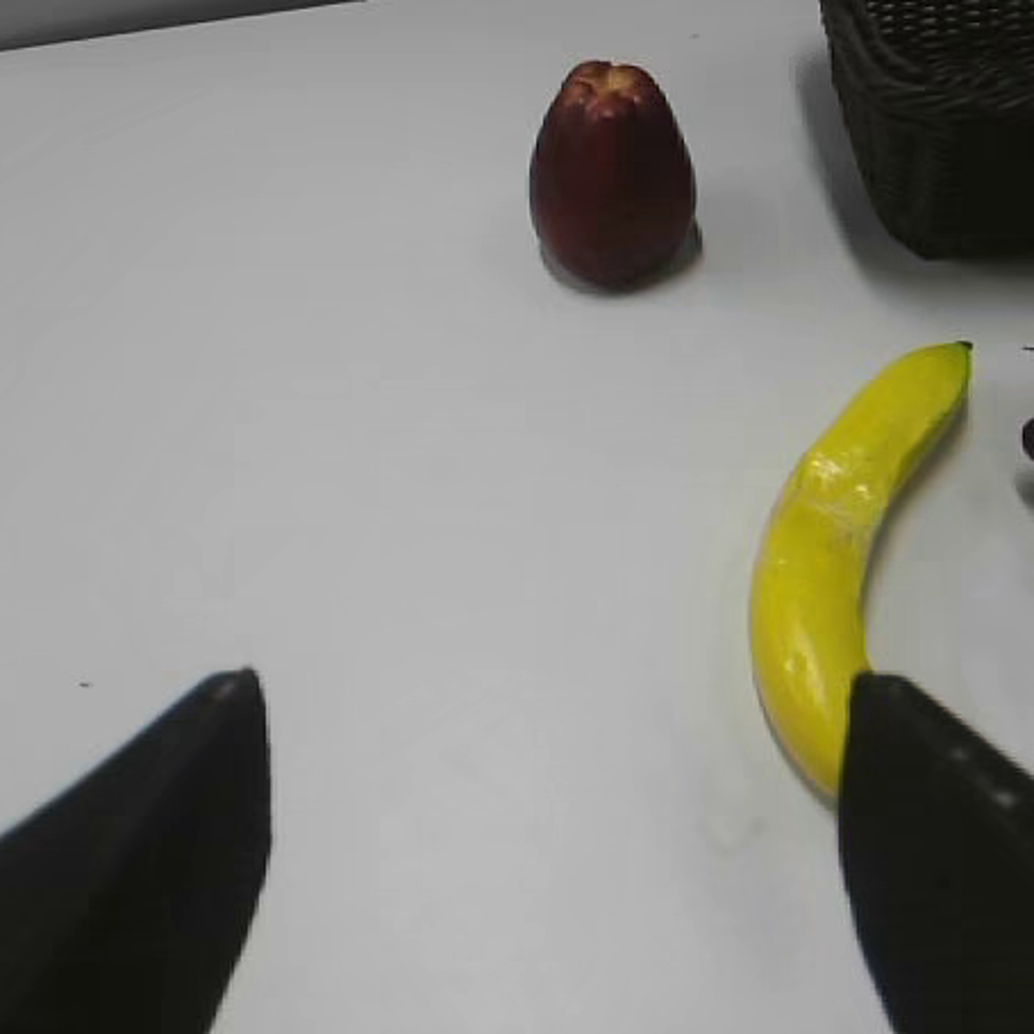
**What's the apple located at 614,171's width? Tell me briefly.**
6.6 centimetres or so.

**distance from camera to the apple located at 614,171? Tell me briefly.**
43.3 centimetres or so.

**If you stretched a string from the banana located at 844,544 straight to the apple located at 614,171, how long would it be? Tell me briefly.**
Roughly 17.3 centimetres in a straight line.

